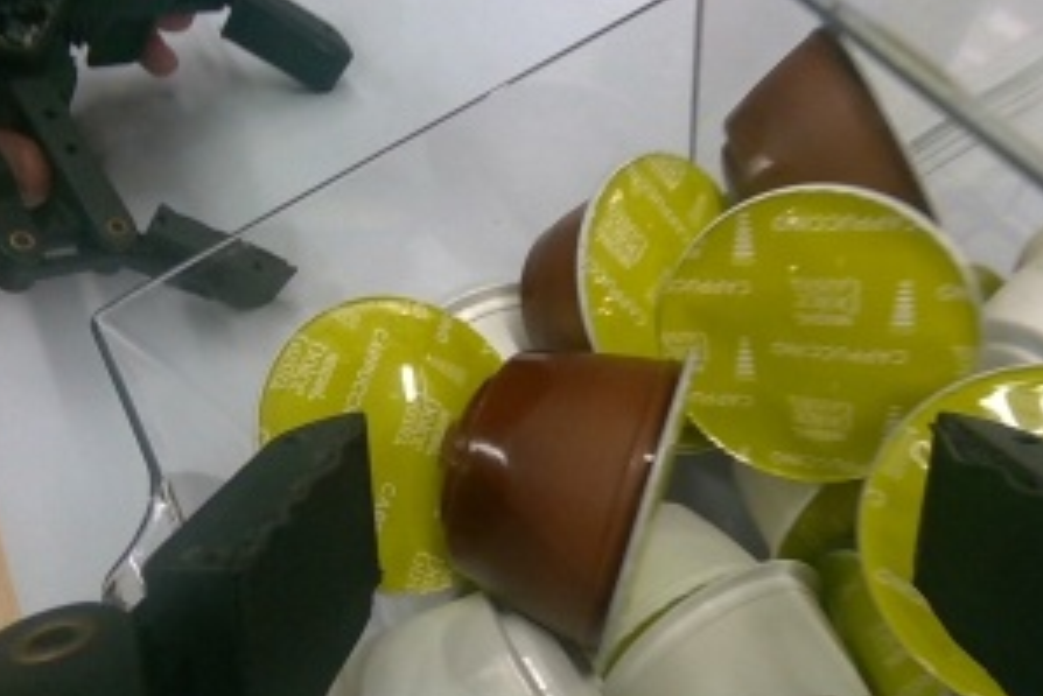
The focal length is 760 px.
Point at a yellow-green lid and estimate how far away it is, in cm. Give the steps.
Position in the image: (820, 292)
Opposite edges: (704, 429), (923, 218)
Size in pixels = sqrt((923 - 704)^2 + (429 - 218)^2) = 304 px
True size ≈ 5.2 cm
Depth = focal length * true size / size in pixels = 760 * 5.2 / 304 = 13.0 cm
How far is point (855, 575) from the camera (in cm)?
13.8
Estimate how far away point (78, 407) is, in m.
0.233
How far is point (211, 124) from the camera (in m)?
0.284
